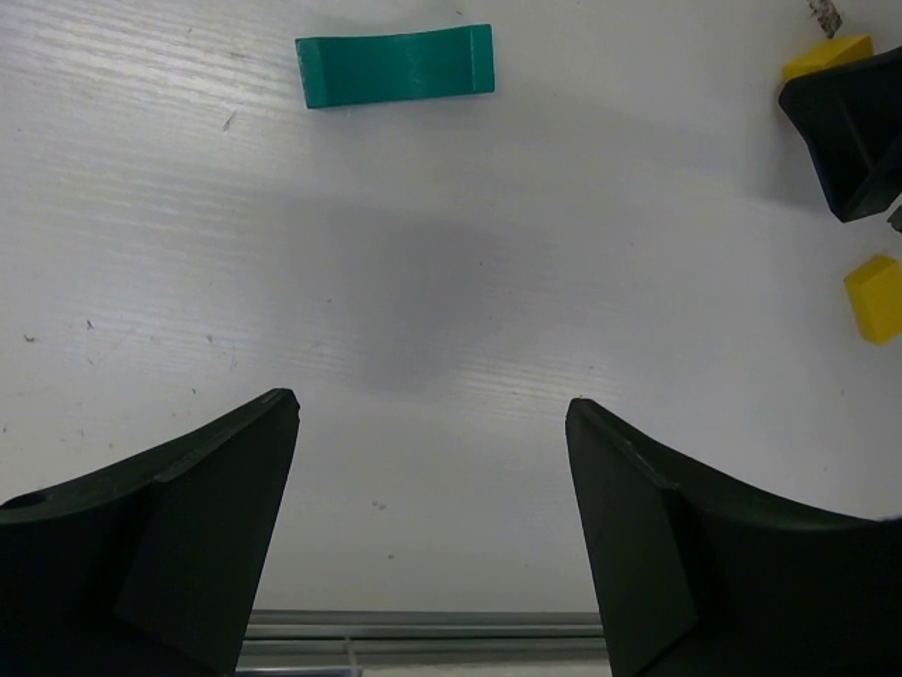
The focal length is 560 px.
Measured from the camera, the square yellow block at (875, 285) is 31.8 cm away.
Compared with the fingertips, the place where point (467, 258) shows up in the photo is higher.
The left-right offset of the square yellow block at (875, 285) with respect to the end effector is 25.2 cm right.
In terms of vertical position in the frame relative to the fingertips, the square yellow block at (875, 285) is further up.
